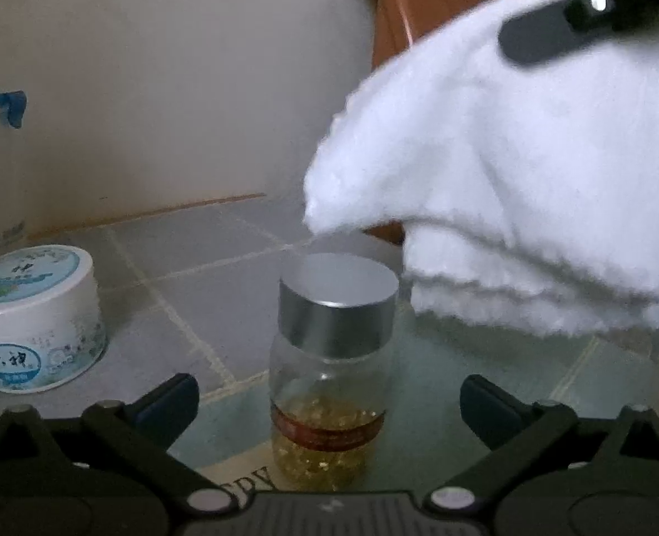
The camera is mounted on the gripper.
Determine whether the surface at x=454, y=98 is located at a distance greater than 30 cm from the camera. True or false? False.
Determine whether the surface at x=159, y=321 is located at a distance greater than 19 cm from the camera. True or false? True.
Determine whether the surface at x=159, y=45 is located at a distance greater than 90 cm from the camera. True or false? False.
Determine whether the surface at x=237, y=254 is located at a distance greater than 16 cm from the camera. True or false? True.
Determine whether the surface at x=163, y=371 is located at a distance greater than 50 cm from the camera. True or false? False.
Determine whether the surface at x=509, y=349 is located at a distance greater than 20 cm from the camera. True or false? True.
